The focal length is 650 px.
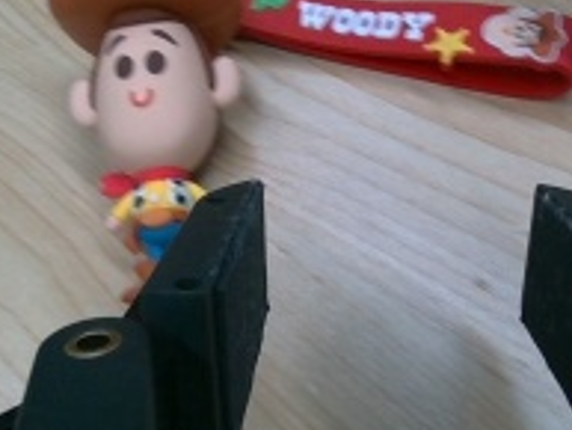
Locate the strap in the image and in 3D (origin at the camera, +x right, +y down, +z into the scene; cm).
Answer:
(416, 28), at (3.0, -4.3, 14.7)

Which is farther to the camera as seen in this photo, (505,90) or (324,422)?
(505,90)

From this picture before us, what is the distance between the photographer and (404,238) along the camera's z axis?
0.430ft

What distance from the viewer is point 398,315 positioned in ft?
0.404

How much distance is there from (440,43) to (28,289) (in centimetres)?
10.2

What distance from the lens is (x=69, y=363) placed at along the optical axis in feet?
0.219

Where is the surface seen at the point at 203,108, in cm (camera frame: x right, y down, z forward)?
(-1.6, -2.1, 13.1)

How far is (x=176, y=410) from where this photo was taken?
76mm

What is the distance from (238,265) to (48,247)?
0.071 m

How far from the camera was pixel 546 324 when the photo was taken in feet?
0.303

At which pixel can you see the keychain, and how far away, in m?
(152,93), 0.128 m

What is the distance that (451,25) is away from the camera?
0.144 m

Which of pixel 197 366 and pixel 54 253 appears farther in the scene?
pixel 54 253

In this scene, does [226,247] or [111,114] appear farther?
[111,114]

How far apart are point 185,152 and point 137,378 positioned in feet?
0.236

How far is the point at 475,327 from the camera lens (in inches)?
4.73

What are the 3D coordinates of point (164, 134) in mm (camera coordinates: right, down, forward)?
(-23, -16, 128)

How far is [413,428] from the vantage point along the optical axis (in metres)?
0.112

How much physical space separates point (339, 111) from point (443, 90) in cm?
2.5
